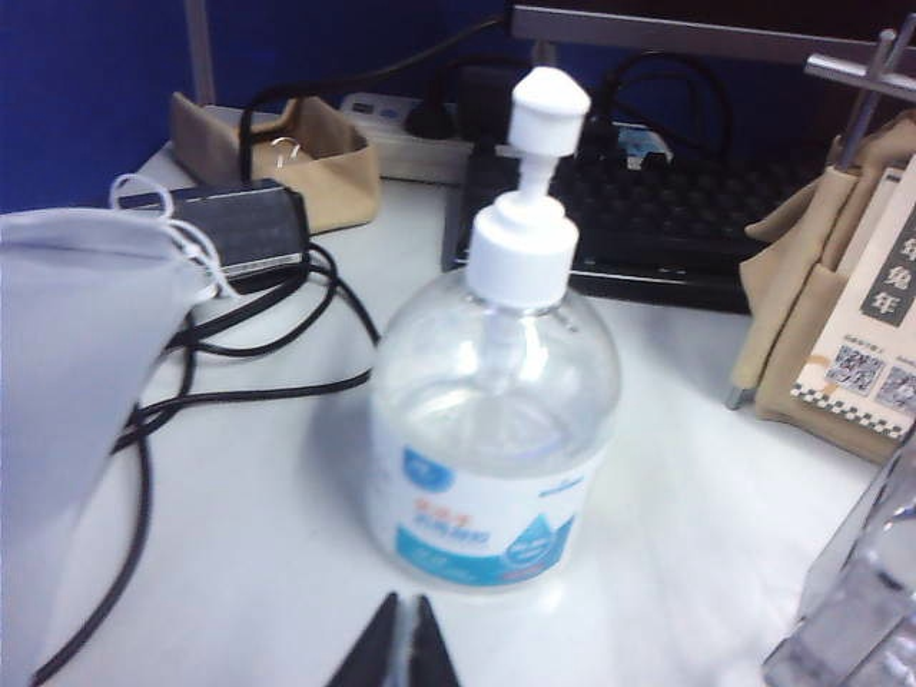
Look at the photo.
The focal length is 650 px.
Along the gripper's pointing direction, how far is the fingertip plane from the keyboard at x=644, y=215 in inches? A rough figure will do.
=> About 14 inches, forward only.
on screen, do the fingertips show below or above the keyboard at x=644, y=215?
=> The fingertips appear below the keyboard at x=644, y=215 in the photo.
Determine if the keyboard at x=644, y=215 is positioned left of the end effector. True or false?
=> false
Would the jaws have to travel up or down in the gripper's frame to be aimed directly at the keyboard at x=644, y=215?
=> Move down.
